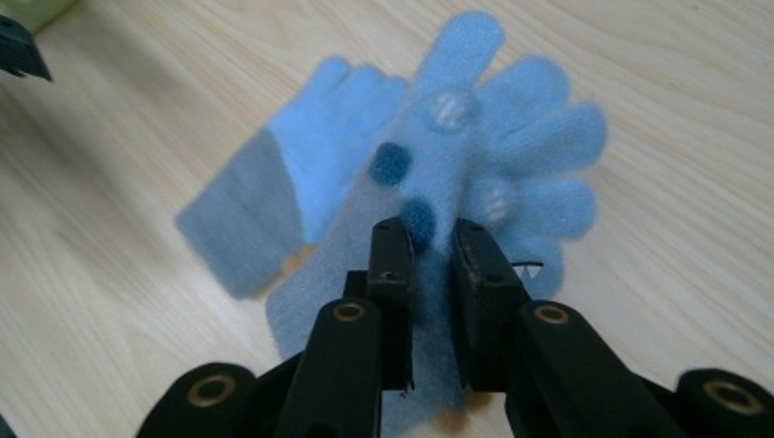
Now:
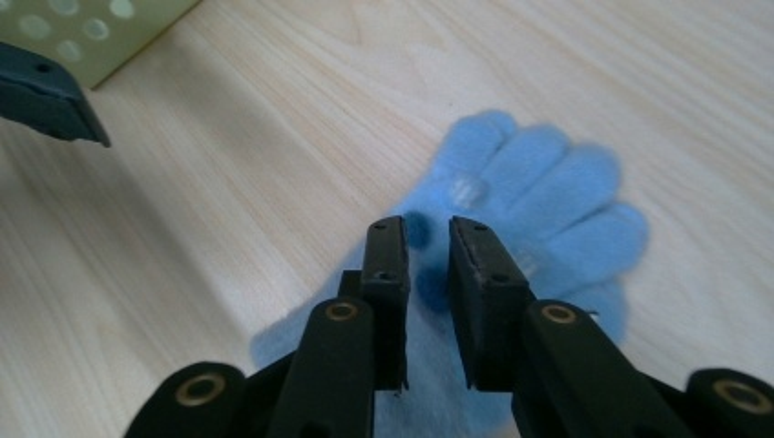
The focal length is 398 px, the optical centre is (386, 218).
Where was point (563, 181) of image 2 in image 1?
[372, 101]
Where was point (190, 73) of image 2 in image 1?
[106, 32]
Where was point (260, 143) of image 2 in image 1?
[164, 84]
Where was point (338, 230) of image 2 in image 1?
[224, 145]
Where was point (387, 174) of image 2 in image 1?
[260, 104]
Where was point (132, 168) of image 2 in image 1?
[59, 107]
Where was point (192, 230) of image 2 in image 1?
[112, 151]
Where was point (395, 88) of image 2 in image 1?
[266, 42]
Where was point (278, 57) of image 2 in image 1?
[178, 19]
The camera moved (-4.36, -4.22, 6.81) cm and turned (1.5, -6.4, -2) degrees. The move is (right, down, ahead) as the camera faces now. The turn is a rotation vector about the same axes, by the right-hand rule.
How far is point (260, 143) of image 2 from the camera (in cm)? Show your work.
Match in image 1: (164, 84)
Lens distortion: small
Corrected for the turn = (164, 84) rotated by (-1.5, 6.4, 2) degrees = (225, 96)
Shift in y = 96 - 143 = -47 px
Pixels from centre = 96 - 218 = -122 px
Depth = (focal length * move down - pixels from centre * move ahead) / shift = (398 * (-4.22) - (-122) * 6.81) / (-47) = (-1679.56 - (-830.82)) / (-47) = -848.74 / (-47) = 18.1 cm
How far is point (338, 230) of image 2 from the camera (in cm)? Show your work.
Match in image 1: (224, 145)
Lens distortion: small
Corrected for the turn = (224, 145) rotated by (-1.5, 6.4, 2) degrees = (277, 154)
Shift in y = 154 - 230 = -76 px
Pixels from centre = 154 - 218 = -64 px
Depth = (focal length * move down - pixels from centre * move ahead) / shift = (398 * (-4.22) - (-64) * 6.81) / (-76) = (-1679.56 - (-435.84)) / (-76) = -1243.72 / (-76) = 16.4 cm
